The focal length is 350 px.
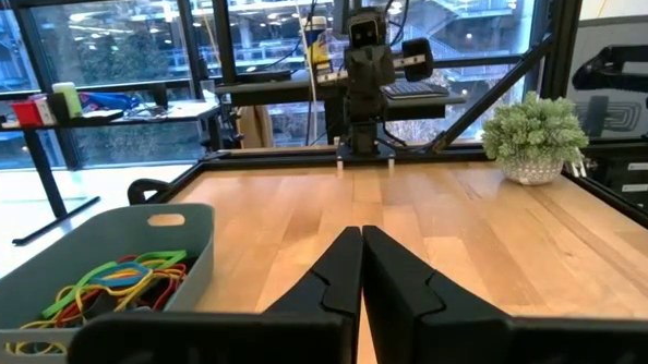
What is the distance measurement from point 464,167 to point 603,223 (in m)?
0.275

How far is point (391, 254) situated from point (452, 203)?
513mm

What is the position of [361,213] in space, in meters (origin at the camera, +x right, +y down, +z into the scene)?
(0.059, 0.049, 0.554)

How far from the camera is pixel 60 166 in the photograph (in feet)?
11.765

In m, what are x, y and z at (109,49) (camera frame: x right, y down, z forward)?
(-1.874, -1.159, 3.036)

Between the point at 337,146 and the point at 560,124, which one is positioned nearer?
the point at 560,124

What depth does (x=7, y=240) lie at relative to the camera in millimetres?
2495

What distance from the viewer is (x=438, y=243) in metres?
0.453

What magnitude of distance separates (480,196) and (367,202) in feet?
0.605

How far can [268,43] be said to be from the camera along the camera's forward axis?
2.853m

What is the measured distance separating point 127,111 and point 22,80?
1.640m

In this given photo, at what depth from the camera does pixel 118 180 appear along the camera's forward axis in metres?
3.417

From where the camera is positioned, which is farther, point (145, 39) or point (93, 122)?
point (145, 39)

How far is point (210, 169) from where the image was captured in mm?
813

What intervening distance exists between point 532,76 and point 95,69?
3535 mm

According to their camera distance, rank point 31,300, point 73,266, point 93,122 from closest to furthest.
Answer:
point 31,300, point 73,266, point 93,122

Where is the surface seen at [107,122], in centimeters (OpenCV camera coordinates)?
(-132.3, -36.3, 212.6)

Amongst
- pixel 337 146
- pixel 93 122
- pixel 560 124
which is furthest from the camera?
pixel 93 122

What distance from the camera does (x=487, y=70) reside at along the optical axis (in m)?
2.761

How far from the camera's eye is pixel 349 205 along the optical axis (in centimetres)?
58.3

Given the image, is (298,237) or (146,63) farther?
(146,63)

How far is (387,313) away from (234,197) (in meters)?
0.598

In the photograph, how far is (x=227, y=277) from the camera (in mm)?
414
